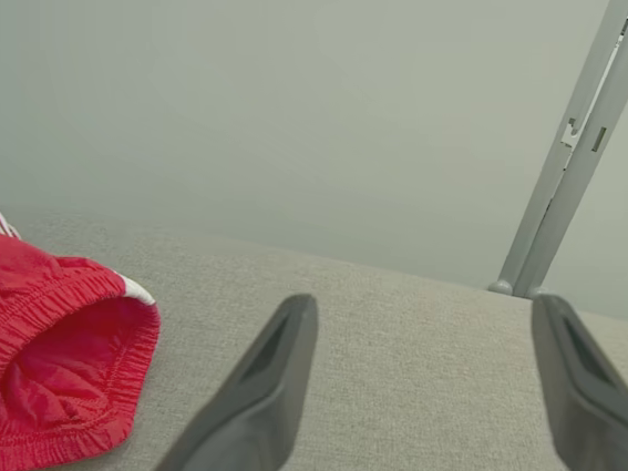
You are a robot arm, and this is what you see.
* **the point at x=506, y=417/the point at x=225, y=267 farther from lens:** The point at x=225, y=267.
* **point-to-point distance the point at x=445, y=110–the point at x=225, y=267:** 16.1 in.
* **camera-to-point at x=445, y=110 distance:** 27.9 in.
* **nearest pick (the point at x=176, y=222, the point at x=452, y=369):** The point at x=452, y=369.
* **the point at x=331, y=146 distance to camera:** 29.2 in.
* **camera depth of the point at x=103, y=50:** 28.4 in.
